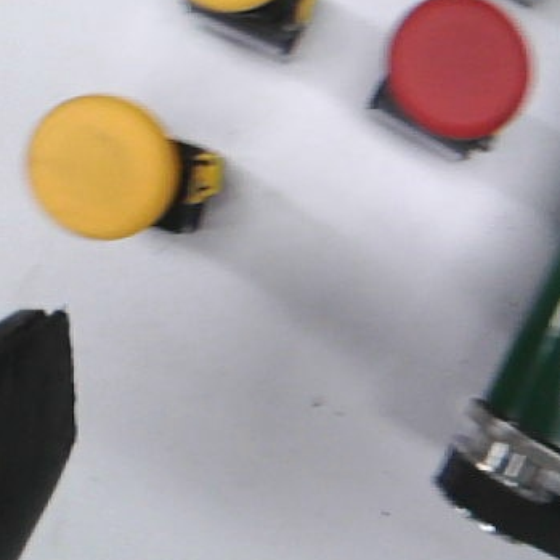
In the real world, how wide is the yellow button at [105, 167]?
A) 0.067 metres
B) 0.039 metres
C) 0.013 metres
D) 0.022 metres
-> B
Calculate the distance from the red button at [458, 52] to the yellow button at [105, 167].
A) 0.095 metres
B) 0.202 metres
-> A
